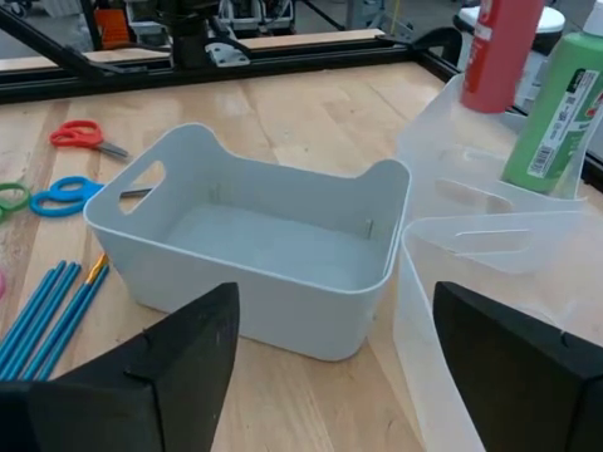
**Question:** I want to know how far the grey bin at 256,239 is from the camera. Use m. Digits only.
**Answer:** 0.349

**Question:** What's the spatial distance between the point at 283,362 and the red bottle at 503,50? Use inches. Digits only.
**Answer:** 12.3

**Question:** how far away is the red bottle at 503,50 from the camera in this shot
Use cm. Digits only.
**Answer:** 34.8

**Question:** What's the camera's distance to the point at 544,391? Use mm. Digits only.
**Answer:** 66

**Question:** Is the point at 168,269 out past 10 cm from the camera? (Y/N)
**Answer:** Y.

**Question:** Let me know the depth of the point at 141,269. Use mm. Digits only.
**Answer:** 254

